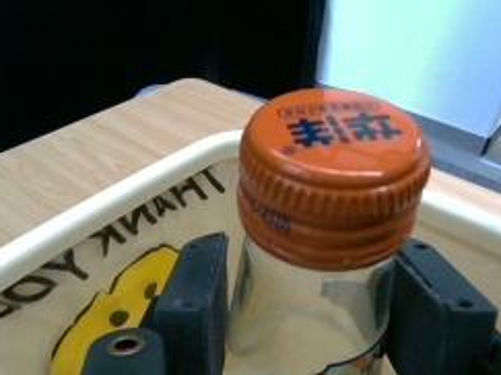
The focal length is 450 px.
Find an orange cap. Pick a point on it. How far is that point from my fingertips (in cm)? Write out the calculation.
Where the fingertips would meet: at (300, 270), depth ≈ 11.2 cm
Orange cap: at (335, 157), depth ≈ 6.7 cm
Forward = object depth - fingertip depth = 6.7 - 11.2 = -4.5 cm
Right of the fingertips ≈ 0.2 cm
Down from the fingertips ≈ -2.0 cm
Total distance = √(forward² + right² + down²) = √((-4.5)² + 0.2² + (-2.0)²) = 4.9 cm
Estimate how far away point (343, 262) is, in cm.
7.3
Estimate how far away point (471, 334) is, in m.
0.073
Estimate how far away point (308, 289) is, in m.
0.077
